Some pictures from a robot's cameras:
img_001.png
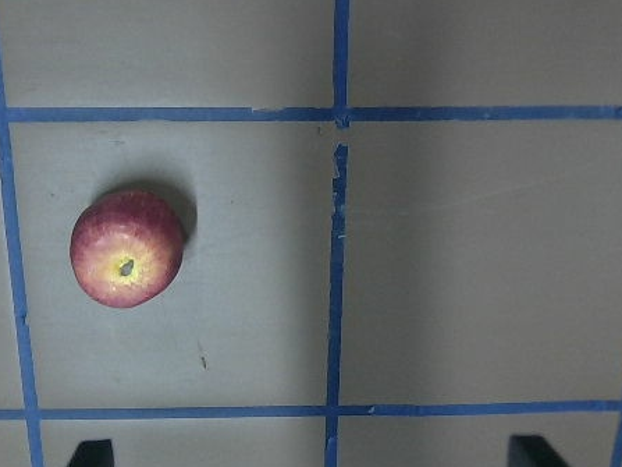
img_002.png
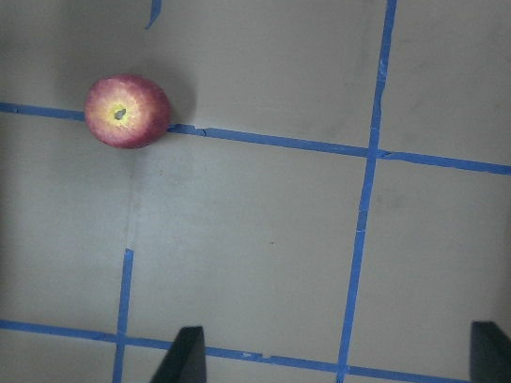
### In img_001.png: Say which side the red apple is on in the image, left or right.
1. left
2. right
1

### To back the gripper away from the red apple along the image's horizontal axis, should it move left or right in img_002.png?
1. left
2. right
2

